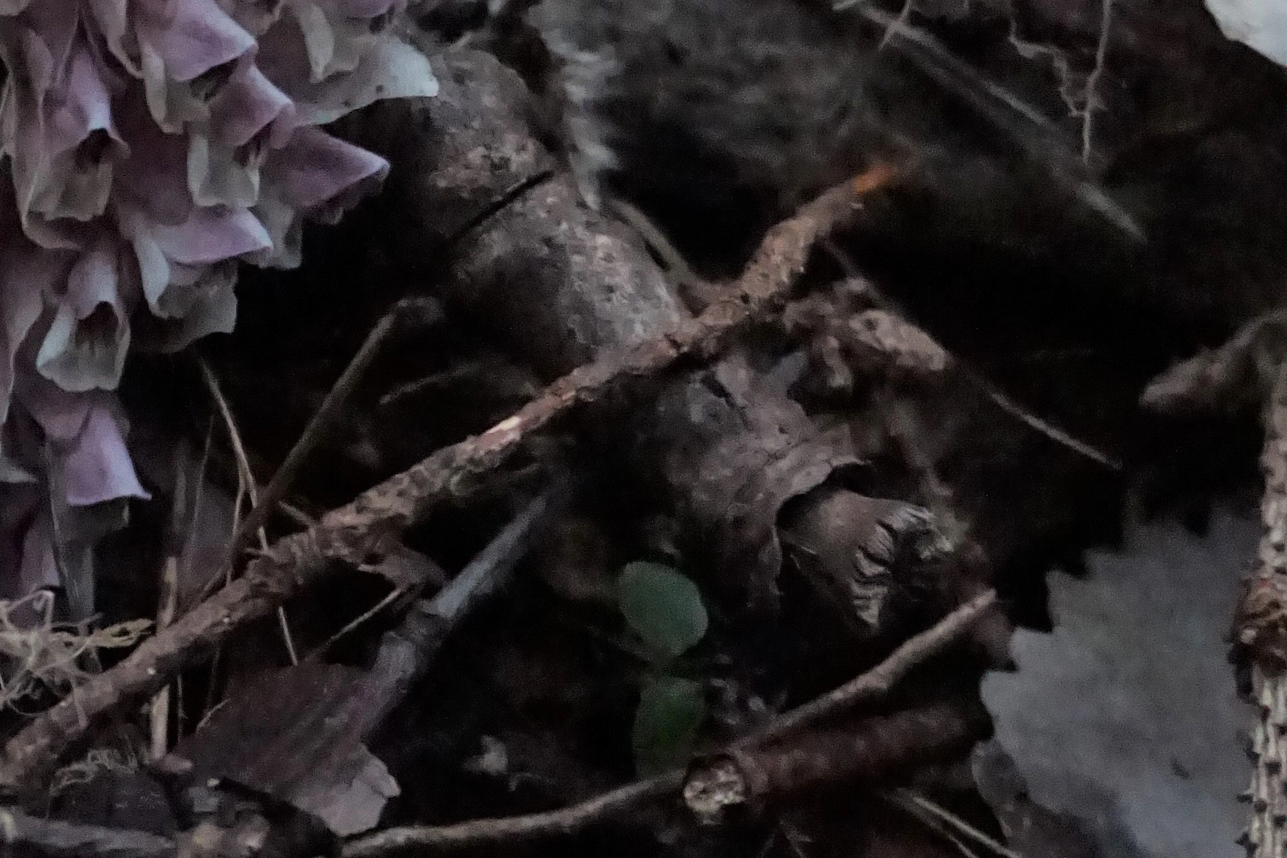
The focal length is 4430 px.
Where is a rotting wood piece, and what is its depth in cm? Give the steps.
Position in the image: (692, 419)
Endpoints: (412, 116), (894, 621)
Apparent span = sqrt((894 - 412)^2 + (621 - 116)^2) = 698 px
True span: about 4.4 cm
Depth = focal length * true span / apparent span = 4430 * 4.4 / 698 = 27.9 cm
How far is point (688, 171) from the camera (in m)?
0.308
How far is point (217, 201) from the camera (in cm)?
27.1
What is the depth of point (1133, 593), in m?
0.286
